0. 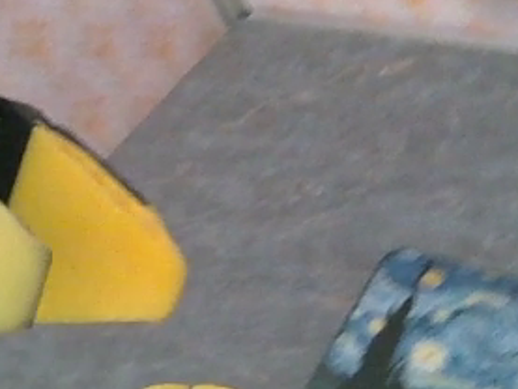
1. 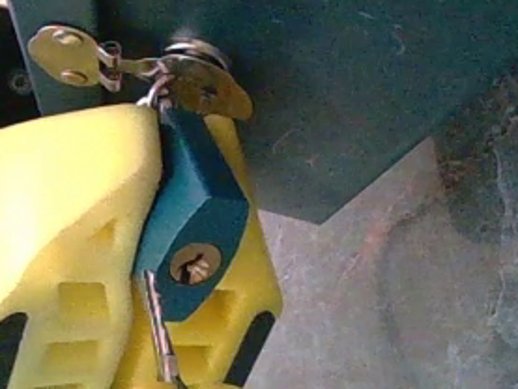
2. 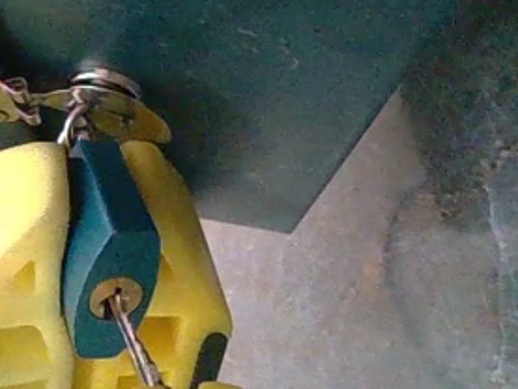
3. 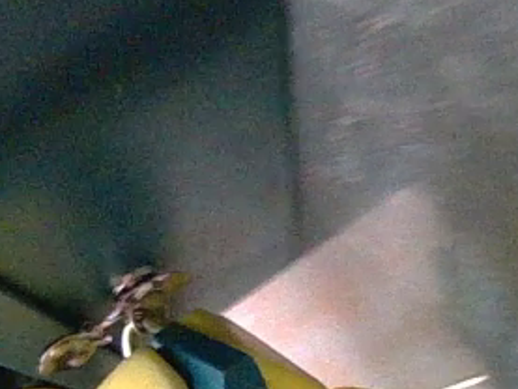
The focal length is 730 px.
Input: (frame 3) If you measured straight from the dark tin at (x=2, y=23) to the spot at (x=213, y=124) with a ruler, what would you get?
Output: 4cm
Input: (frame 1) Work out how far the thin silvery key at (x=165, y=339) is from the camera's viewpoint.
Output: 12cm
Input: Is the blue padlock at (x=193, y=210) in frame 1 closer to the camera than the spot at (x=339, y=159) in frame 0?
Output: Yes
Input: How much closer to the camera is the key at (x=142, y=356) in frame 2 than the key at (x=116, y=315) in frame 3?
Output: 5cm
